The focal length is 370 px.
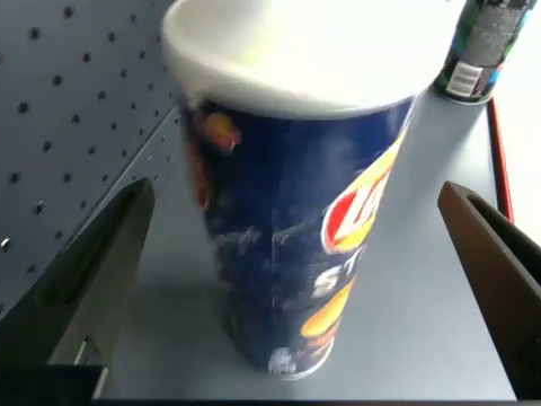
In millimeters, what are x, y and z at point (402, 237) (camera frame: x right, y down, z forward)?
(105, 28, 295)

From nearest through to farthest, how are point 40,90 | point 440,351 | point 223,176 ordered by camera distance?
point 223,176 < point 40,90 < point 440,351

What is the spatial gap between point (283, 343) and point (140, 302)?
12.6cm

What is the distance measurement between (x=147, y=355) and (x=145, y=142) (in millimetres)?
165

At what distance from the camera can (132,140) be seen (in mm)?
289

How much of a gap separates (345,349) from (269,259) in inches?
5.73

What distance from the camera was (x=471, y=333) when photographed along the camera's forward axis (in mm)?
243

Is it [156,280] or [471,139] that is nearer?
[156,280]

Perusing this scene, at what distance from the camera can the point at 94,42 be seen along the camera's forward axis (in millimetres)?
231

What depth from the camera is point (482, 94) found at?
0.407 meters

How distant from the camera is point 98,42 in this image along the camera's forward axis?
0.772ft

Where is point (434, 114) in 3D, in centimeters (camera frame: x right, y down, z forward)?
(17.5, -9.4, 40.0)

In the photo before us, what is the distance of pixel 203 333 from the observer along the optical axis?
247 millimetres

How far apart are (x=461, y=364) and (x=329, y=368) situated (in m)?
0.082

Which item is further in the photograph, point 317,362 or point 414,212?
point 414,212

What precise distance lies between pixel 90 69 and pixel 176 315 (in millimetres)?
168

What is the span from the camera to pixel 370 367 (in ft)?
0.760

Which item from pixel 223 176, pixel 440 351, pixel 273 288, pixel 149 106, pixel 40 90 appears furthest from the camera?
pixel 149 106

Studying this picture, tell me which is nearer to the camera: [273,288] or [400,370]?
[273,288]

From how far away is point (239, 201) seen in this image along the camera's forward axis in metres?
0.108

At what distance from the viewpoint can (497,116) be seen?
0.395m

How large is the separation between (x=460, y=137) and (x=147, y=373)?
349 millimetres

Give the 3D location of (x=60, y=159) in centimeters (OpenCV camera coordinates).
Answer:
(-12.5, -2.6, 22.2)
